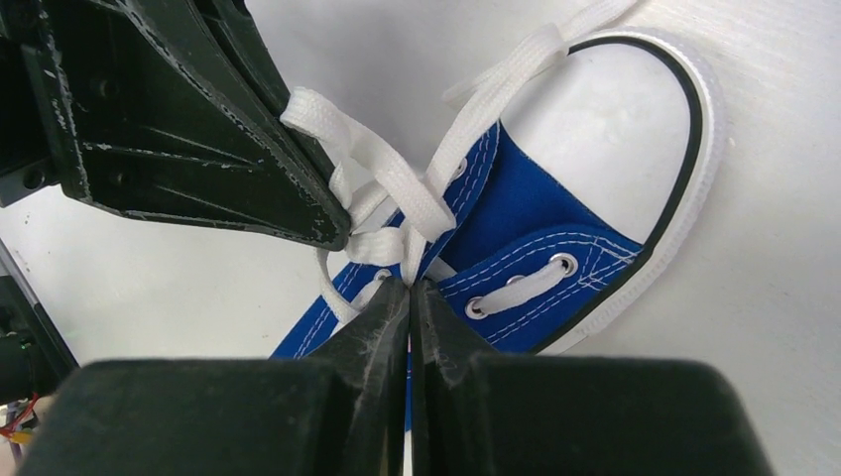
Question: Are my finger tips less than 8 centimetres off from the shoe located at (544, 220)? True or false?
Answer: True

